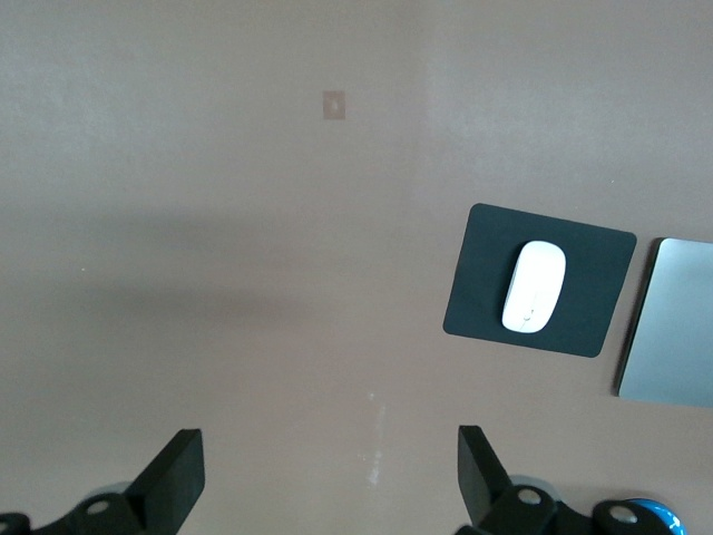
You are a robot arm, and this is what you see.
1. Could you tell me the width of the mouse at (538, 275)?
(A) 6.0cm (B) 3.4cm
A
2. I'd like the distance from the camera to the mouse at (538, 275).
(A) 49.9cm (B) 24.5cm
A
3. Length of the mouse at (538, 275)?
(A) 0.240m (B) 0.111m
B
